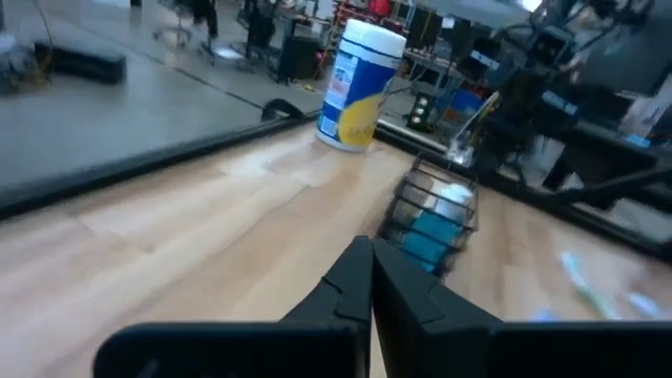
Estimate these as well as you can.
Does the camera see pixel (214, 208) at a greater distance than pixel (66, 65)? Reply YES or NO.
NO
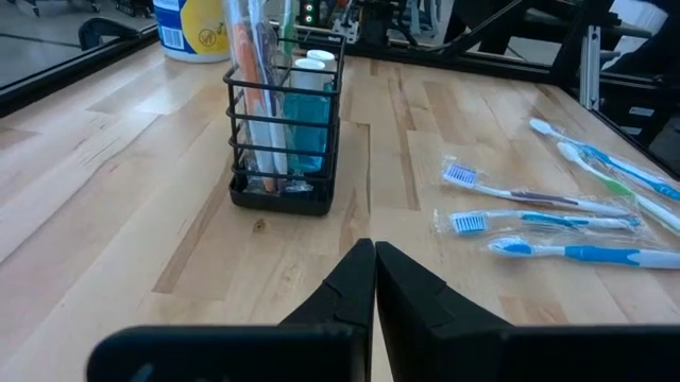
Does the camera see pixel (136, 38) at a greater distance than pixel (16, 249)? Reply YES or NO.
YES
